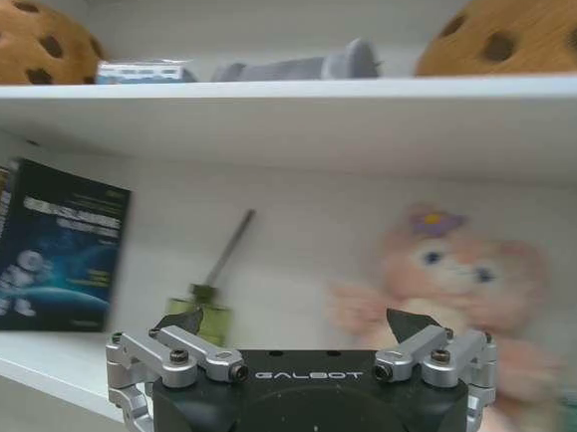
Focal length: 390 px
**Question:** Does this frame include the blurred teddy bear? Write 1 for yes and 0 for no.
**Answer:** 1

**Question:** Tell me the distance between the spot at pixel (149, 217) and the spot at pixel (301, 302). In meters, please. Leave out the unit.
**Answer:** 0.039

